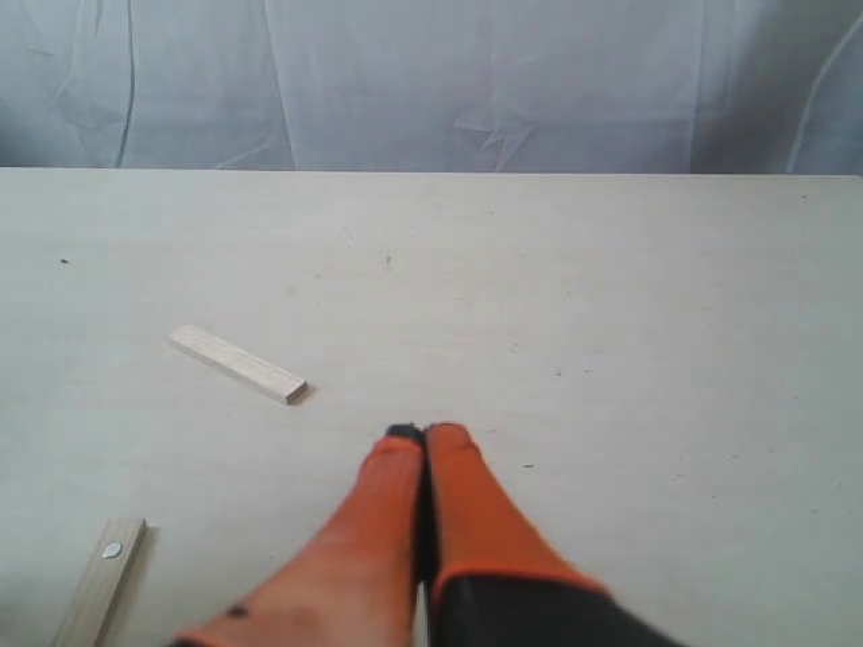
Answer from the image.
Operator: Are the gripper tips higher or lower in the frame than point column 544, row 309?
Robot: Lower.
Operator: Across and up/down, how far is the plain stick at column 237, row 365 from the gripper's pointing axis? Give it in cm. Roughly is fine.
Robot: 11 centimeters to the left and 11 centimeters down.
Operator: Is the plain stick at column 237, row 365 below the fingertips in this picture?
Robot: No.
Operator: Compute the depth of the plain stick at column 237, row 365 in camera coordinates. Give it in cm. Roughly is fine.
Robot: 41 centimeters.
